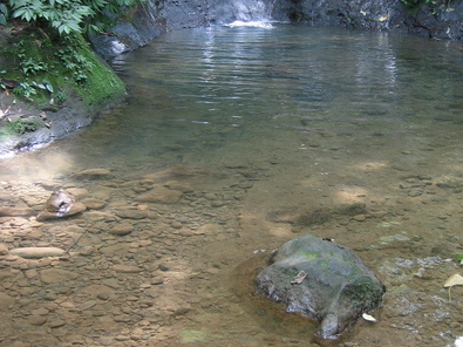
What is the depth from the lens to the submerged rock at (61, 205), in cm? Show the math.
Opposite edges: (40, 211), (84, 211)
Actual span across the view: about 26.7 cm
Span in pixels = 84 - 40 = 44 px
Focal length: about 590 px
Distance = focal length * actual span / span in pixels = 590 * 26.7 / 44 = 358.0 cm
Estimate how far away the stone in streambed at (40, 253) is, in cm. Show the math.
Opposite edges: (8, 253), (65, 253)
Actual span across the view: about 30.0 cm
Span in pixels = 65 - 8 = 57 px
Distance = focal length * actual span / span in pixels = 590 * 30.0 / 57 = 310.5 cm
